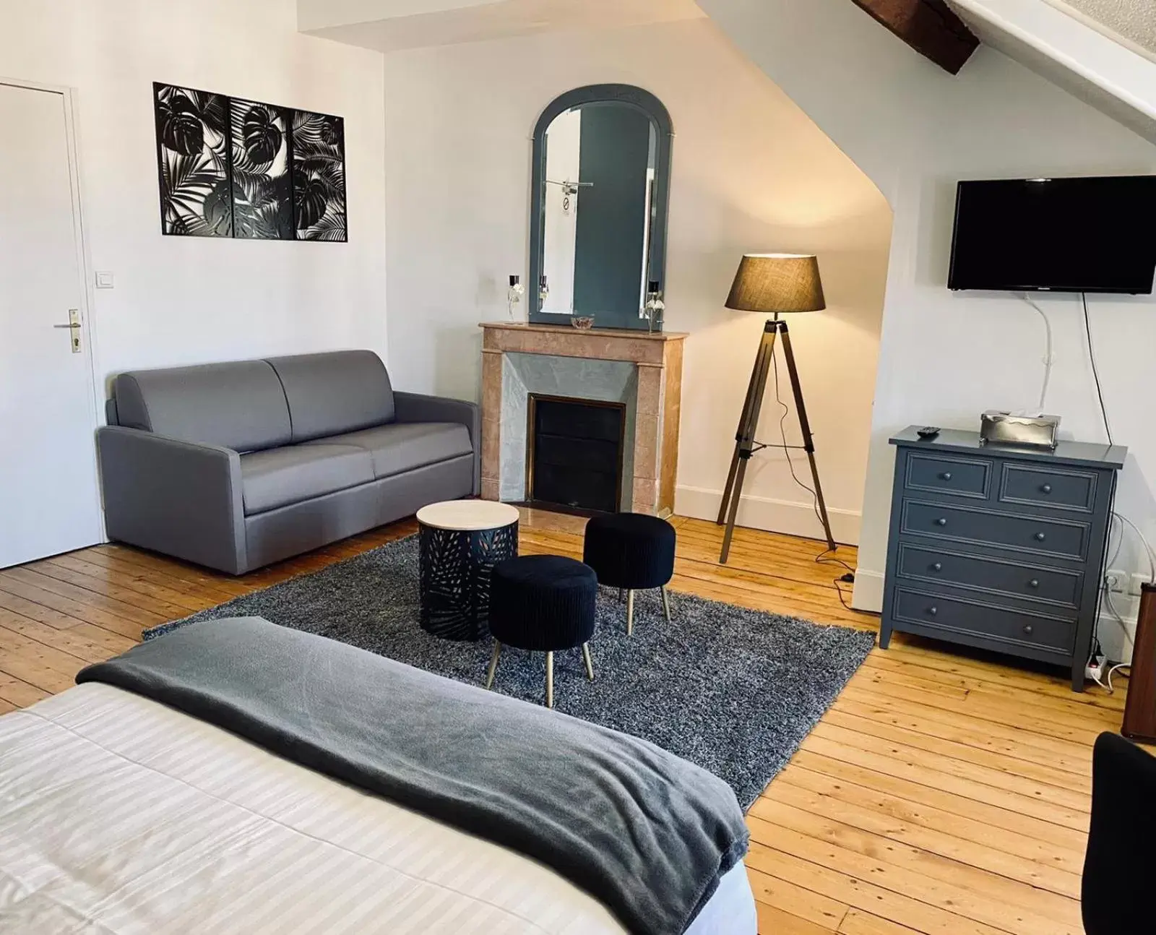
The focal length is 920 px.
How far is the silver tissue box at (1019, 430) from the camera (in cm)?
337.9
